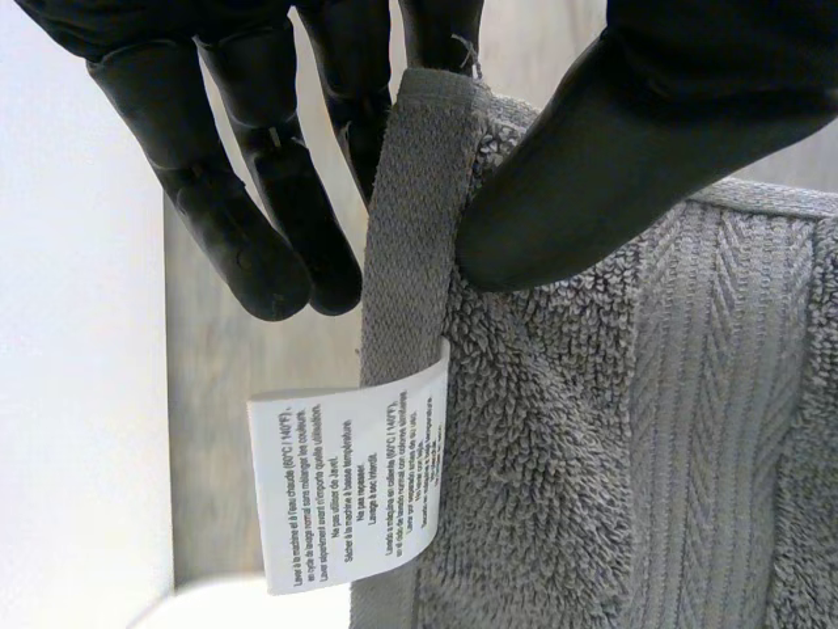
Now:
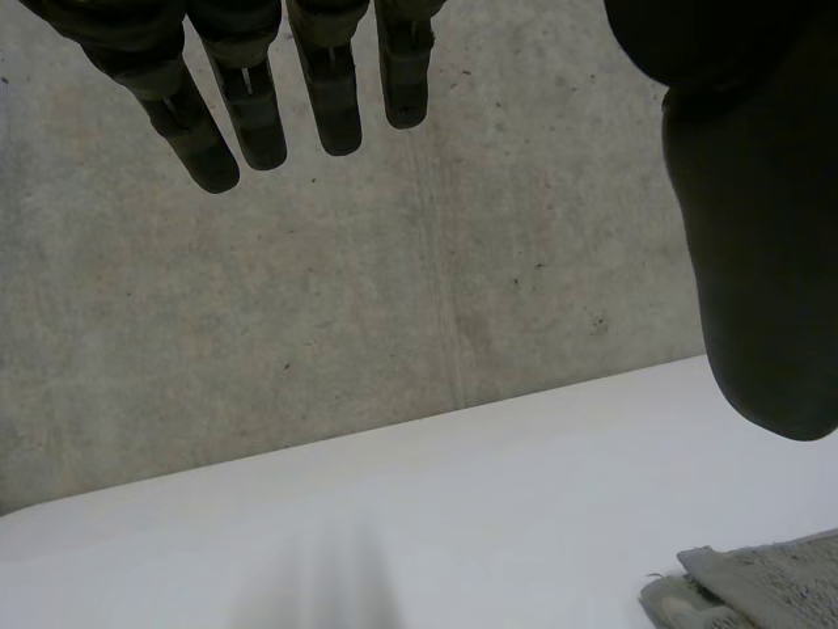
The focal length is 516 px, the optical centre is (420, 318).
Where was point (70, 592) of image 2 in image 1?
out of view
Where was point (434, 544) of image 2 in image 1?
out of view
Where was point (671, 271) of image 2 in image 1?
out of view
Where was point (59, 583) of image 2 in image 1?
out of view
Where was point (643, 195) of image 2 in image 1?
out of view
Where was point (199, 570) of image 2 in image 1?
out of view
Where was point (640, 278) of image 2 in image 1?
out of view
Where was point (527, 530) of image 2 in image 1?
out of view
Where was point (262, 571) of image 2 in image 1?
out of view
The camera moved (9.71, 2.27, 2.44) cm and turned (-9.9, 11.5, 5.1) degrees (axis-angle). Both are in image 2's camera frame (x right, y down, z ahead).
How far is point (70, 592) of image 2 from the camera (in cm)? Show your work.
Same point in image 1: out of view, so can't triangulate
Estimated depth ≈ 37.3 cm
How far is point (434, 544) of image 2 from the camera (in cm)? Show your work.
Same point in image 1: out of view, so can't triangulate
Estimated depth ≈ 35.2 cm
